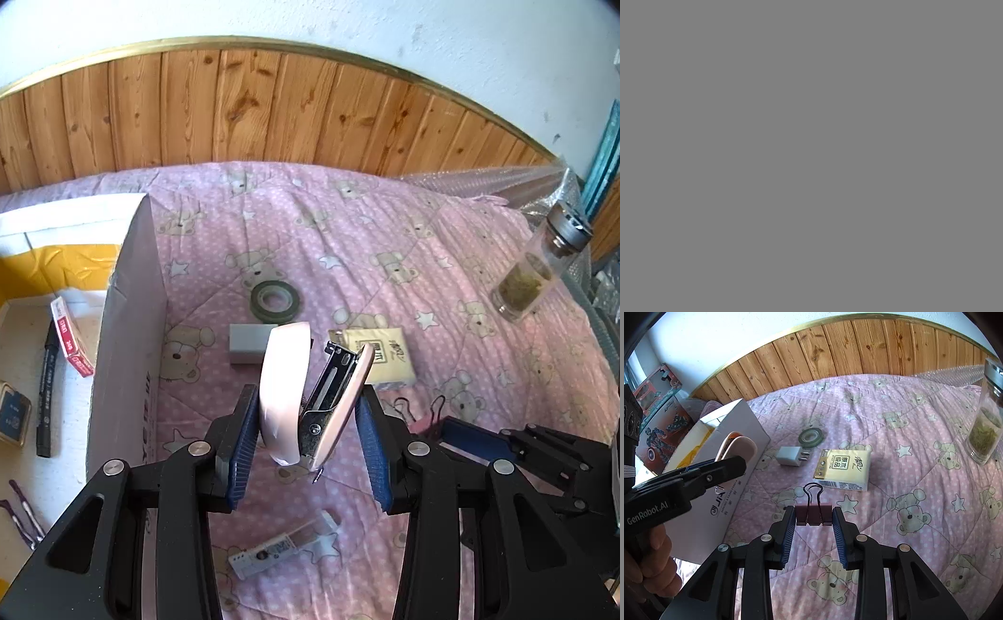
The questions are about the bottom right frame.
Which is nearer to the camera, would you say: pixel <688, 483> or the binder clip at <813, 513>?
Pixel <688, 483>.
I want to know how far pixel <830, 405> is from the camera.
Approx. 33.5 cm.
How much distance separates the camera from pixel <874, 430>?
Approx. 24.6 cm.
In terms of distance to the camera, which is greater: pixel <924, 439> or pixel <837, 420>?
Pixel <837, 420>.
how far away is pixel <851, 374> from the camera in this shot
Approx. 40.7 cm.
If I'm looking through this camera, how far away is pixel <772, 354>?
Approx. 38.8 cm.
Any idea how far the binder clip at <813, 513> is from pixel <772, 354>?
Approx. 55.8 cm.
